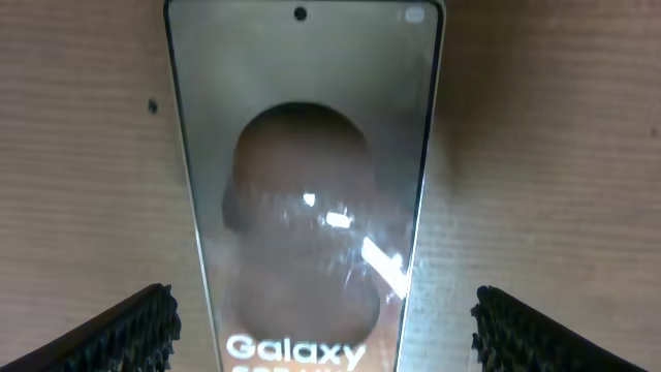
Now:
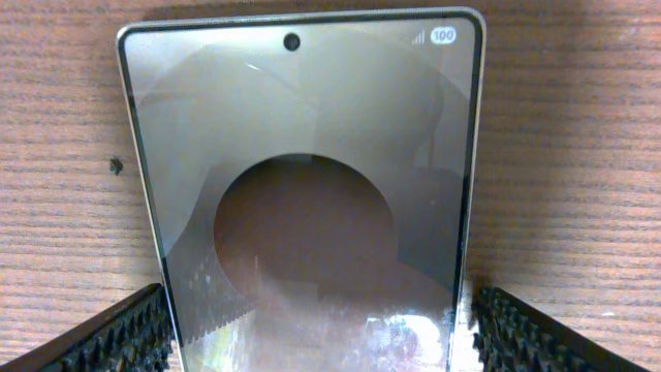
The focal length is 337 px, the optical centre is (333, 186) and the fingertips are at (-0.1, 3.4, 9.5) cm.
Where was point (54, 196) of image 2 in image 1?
[100, 133]
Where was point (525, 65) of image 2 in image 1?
[476, 43]
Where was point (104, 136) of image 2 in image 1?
[145, 82]
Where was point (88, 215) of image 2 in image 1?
[128, 149]
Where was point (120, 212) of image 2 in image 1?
[155, 148]
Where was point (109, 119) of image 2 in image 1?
[150, 69]
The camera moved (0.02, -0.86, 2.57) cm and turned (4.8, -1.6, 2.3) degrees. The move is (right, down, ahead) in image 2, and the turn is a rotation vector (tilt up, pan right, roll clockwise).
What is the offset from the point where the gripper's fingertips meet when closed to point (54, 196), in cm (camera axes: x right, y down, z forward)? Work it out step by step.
In image 1: (100, 133)
Lens distortion: small
Corrected for the turn = (100, 133) rotated by (-4.8, 1.6, -2.3) degrees = (114, 171)
Parallax in x = 114 - 54 = 60 px
Pixels from centre = 114 - 333 = -219 px
Depth = (focal length × move right - pixels from centre × move ahead) / parallax = (337 × 0.02 - (-219) × 2.57) / 60 = (6.74 - (-562.83)) / 60 = 569.57 / 60 = 9.5 cm
Right of the camera = (x - centre x) × depth / focal length = (54 - 333) × 9.5 / 337 = -7.9 cm
Down from the camera = (y - centre y) × depth / focal length = (196 - 186) × 9.5 / 337 = 0.3 cm
From the fingertips = (right, down, depth) - fingertips = (-7.9, 0.3, 9.5) - (-0.1, 3.4, 9.5) = (-7.8, -3.1, 0.0) cm
Would closing now pinch that exact spot? no
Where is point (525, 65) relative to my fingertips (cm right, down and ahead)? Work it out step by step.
In image 1: (476, 43)
Lens distortion: small
Corrected for the turn = (476, 43) rotated by (-4.8, 1.6, -2.3) degrees = (477, 68)
Parallax in x = 477 - 525 = -48 px
Pixels from centre = 477 - 333 = 144 px
Depth = (focal length × move right - pixels from centre × move ahead) / parallax = (337 × 0.02 - 144 × 2.57) / (-48) = (6.74 - 370.08) / (-48) = -363.34 / (-48) = 7.6 cm
Right of the camera = (x - centre x) × depth / focal length = (525 - 333) × 7.6 / 337 = 4.3 cm
Down from the camera = (y - centre y) × depth / focal length = (65 - 186) × 7.6 / 337 = -2.7 cm
From the fingertips = (right, down, depth) - fingertips = (4.3, -2.7, 7.6) - (-0.1, 3.4, 9.5) = (4.4, -6.1, -1.9) cm
Would closing now pinch that exact spot? no
